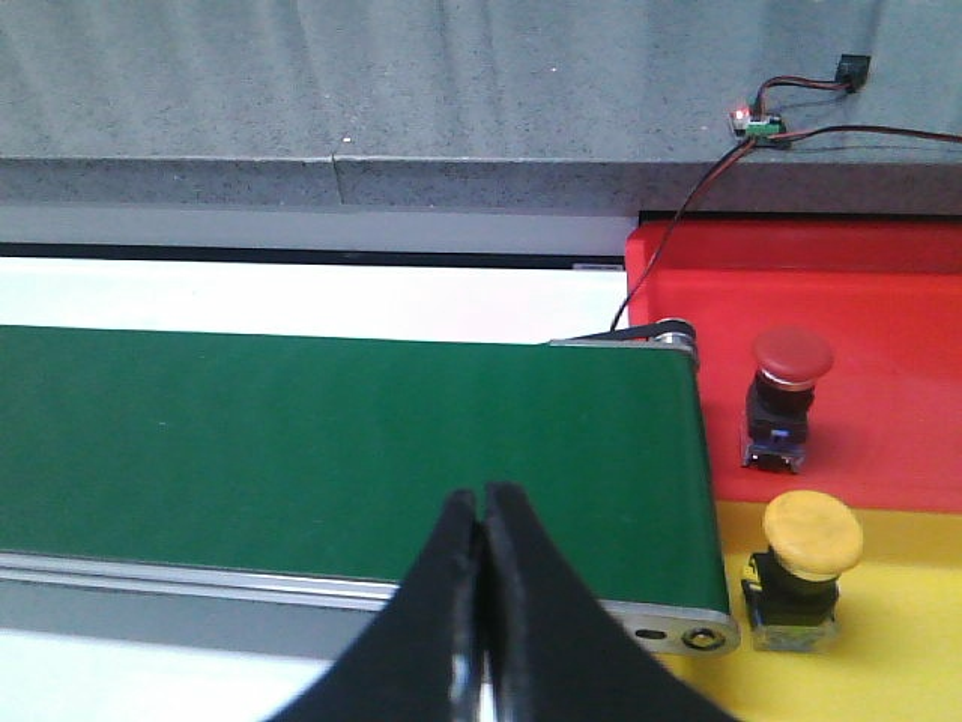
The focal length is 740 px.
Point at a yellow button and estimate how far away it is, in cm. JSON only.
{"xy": [813, 533], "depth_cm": 29.5}
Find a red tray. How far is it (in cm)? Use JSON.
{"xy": [874, 285], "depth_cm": 53.1}
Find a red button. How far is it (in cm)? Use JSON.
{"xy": [792, 354], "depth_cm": 37.4}
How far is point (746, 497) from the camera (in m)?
0.37
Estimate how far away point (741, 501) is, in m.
0.37
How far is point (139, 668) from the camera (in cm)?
35.3
